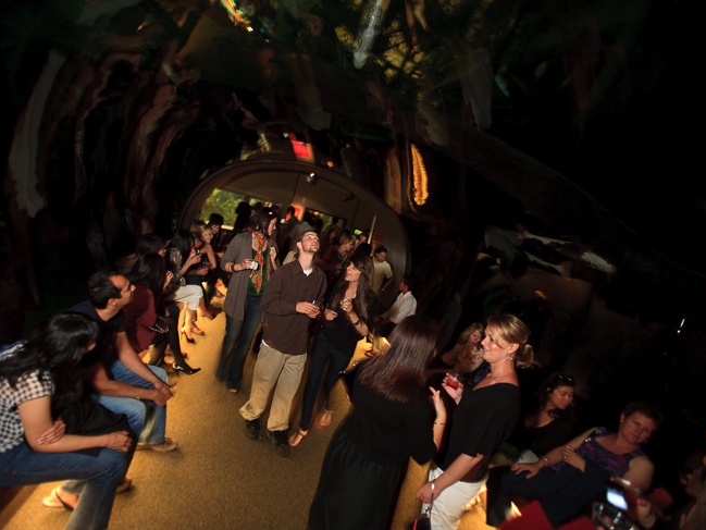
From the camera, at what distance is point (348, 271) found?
3.17 metres

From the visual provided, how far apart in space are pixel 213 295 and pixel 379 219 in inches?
146

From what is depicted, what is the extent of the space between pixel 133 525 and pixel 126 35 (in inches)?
147

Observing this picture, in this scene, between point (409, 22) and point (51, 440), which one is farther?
point (409, 22)

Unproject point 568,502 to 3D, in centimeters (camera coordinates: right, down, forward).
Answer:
(178, 197, 266)

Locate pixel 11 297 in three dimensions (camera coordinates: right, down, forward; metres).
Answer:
(-2.64, 0.26, 2.36)

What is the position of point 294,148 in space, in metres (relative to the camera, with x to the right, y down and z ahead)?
(-0.81, -1.59, 4.31)

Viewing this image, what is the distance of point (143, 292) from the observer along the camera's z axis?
2898 millimetres

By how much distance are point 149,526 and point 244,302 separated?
2078mm

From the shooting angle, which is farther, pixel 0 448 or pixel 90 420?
pixel 90 420

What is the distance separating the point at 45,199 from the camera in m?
2.55

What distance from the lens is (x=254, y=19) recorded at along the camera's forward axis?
8.97 feet

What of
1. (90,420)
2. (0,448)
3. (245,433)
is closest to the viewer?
(0,448)

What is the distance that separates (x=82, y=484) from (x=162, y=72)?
3.49m

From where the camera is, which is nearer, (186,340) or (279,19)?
(279,19)

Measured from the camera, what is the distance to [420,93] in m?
3.12

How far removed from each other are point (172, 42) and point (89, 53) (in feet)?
2.24

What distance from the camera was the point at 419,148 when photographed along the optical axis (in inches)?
147

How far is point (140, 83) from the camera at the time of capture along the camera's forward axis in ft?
9.58

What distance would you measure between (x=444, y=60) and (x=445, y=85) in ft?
0.70

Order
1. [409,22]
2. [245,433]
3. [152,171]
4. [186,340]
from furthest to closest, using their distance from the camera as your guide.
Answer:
[186,340]
[152,171]
[245,433]
[409,22]

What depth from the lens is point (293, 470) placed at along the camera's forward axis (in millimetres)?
2962

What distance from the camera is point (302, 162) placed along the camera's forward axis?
4.54 metres
